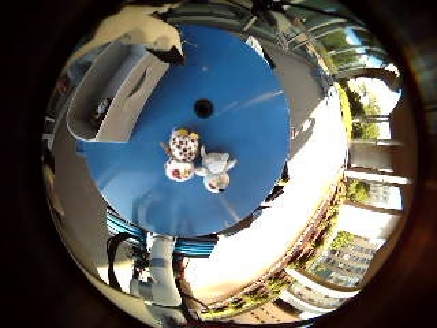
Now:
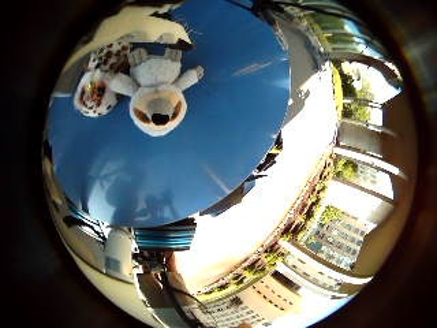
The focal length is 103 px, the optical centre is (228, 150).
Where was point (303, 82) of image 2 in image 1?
[312, 111]
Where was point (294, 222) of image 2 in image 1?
[302, 249]
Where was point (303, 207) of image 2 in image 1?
[313, 234]
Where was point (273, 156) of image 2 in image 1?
[281, 187]
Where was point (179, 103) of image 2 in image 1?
[227, 180]
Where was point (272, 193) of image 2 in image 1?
[281, 221]
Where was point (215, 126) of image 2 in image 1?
[239, 183]
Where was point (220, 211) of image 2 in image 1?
[231, 233]
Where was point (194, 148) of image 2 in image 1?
[228, 194]
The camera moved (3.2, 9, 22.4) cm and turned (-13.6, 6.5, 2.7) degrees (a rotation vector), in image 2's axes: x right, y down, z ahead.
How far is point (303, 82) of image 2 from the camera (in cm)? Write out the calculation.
Match in image 1: (312, 111)
Lens distortion: too large to triangulate
Estimated depth ≈ 206.1 cm
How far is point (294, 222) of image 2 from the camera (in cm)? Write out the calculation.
Match in image 1: (302, 249)
Lens distortion: too large to triangulate
Estimated depth ≈ 344.2 cm
